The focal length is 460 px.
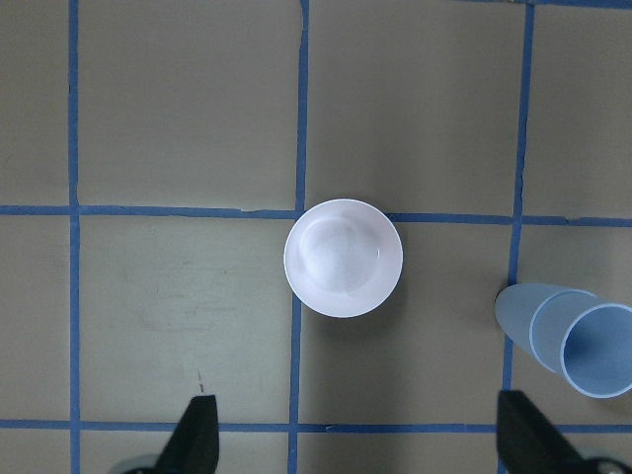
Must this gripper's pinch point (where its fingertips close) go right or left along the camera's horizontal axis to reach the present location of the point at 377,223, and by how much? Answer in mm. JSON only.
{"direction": "right", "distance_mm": 48}

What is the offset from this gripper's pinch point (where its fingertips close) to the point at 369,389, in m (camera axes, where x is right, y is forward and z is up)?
(0.044, 0.349, -0.110)

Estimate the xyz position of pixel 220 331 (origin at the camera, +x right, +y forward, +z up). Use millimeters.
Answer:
(-107, 499, -101)

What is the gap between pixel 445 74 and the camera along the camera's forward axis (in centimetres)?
48.7

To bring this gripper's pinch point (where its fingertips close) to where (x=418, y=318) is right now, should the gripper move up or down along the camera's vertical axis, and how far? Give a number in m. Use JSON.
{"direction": "down", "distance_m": 0.030}

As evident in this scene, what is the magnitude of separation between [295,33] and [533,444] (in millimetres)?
456

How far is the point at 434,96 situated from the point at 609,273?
278mm

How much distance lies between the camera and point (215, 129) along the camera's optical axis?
483 millimetres

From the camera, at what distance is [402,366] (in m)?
0.51

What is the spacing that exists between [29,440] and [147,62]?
1.407 ft

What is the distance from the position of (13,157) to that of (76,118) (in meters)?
0.08

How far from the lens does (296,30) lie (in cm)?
47.8

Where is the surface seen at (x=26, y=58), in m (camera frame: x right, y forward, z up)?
(-0.302, 0.470, 0.186)

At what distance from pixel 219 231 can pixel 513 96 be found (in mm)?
347

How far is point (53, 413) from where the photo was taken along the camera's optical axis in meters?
0.50

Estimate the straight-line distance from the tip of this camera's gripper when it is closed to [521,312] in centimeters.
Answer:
32.3

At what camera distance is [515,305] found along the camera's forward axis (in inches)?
17.65

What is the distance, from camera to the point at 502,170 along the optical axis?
1.630 feet

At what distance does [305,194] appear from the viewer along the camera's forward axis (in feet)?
1.61

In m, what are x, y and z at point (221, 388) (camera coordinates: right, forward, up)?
(-0.106, 0.503, -0.165)

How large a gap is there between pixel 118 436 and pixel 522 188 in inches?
20.51

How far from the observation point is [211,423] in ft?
0.46
